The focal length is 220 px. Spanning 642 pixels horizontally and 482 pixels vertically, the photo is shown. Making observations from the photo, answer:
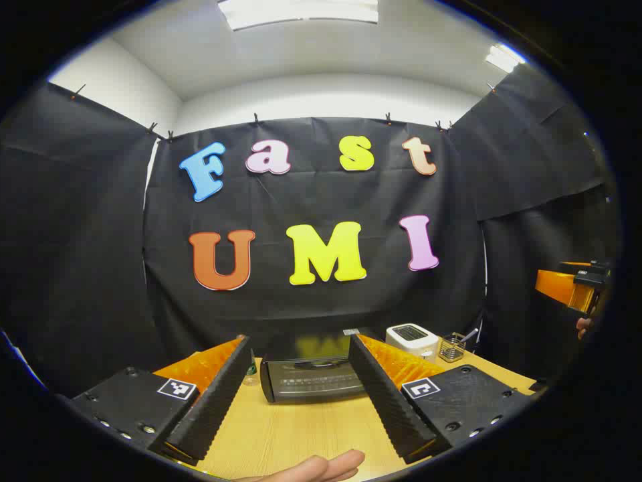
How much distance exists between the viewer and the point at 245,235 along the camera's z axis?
879 mm

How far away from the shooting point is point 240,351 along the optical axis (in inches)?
4.30

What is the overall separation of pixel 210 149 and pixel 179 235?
53.6 centimetres

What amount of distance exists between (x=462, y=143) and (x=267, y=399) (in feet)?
5.093

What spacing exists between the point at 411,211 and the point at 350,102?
95.3 cm

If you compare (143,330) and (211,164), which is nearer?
(143,330)

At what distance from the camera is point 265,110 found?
3.682ft

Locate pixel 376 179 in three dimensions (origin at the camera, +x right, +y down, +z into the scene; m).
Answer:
(0.274, -0.342, 0.984)

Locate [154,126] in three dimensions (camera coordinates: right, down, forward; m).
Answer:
(-0.879, -0.729, 0.731)

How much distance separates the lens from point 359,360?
0.112 m

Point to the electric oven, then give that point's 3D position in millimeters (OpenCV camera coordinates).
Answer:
(312, 378), at (-12, 371, 412)

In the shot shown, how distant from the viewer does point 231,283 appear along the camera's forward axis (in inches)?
32.97

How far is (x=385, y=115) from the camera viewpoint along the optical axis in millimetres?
1090

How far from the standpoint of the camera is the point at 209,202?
0.891 m

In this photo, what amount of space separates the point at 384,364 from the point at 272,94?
5.533 ft

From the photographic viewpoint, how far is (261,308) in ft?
2.725

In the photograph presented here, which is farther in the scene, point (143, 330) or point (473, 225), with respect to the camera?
point (473, 225)
